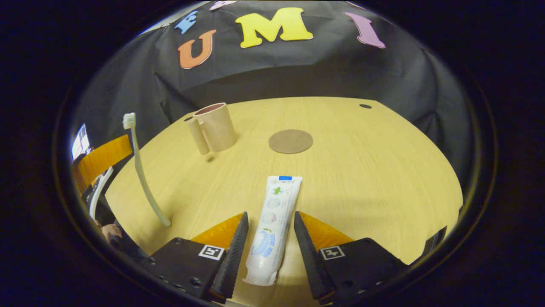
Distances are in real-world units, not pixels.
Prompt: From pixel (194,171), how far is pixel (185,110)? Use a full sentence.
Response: The segment joining pixel (194,171) and pixel (185,110) has a length of 751 mm.

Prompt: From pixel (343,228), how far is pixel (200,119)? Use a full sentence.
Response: The segment joining pixel (343,228) and pixel (200,119) has a length of 306 mm.

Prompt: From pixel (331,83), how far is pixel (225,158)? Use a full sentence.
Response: The segment joining pixel (331,83) and pixel (225,158) has a length of 576 mm.

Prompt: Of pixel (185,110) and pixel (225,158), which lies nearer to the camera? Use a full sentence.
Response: The nearer to the camera, of pixel (185,110) and pixel (225,158), is pixel (225,158).

